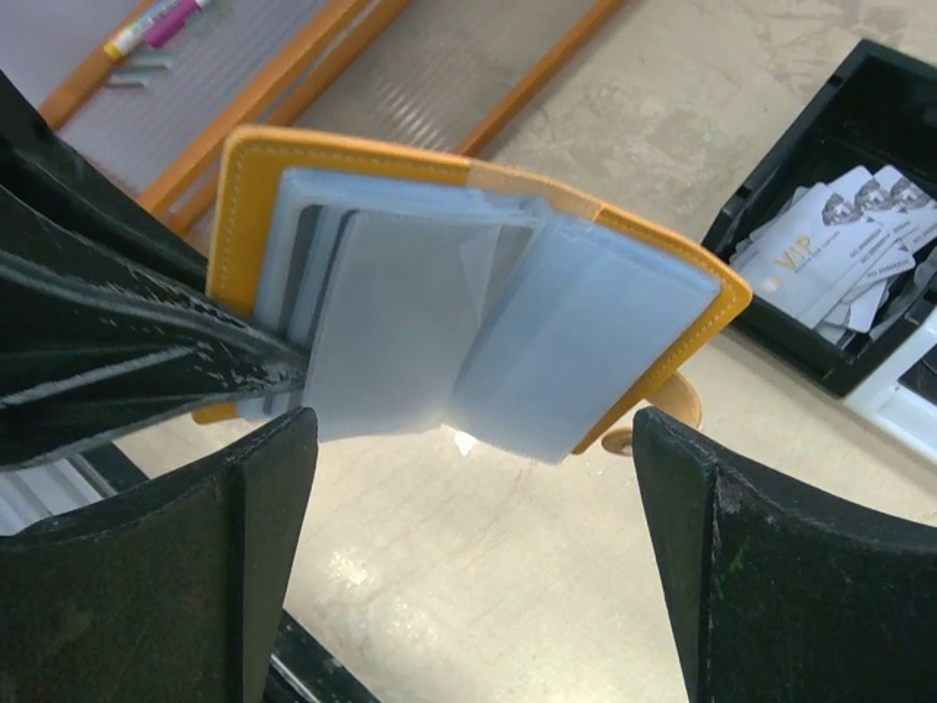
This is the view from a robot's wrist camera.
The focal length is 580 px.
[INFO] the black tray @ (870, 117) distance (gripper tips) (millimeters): 386
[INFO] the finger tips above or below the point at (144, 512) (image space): above
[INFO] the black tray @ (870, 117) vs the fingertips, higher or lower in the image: higher
